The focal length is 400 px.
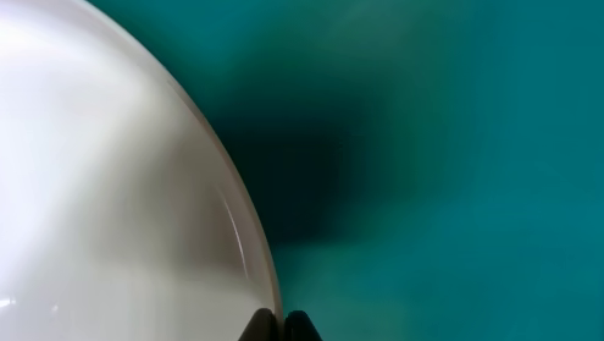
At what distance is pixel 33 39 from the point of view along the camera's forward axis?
0.329ft

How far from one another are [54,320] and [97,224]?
0.03 metres

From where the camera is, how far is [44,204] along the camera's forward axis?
0.11 m

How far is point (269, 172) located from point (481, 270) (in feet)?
0.23

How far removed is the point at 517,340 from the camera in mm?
123

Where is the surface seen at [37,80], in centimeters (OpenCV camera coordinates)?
(-7.1, -2.4, 10.3)

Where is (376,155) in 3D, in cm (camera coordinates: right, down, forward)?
(2.1, -0.4, 11.5)

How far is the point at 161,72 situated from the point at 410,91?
0.228 feet

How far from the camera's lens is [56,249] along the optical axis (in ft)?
0.35

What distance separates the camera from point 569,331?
123mm

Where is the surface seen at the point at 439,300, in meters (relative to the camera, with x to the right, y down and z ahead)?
(0.042, 0.040, 0.122)

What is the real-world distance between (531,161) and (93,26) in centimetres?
12.5

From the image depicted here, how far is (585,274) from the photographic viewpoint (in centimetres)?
12.0

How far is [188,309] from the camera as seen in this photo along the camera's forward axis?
0.350 feet

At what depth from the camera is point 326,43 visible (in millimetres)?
110

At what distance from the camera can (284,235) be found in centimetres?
12.0

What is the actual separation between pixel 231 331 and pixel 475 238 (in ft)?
0.25

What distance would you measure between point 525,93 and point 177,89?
0.10 meters

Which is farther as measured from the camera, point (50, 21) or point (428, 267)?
point (428, 267)
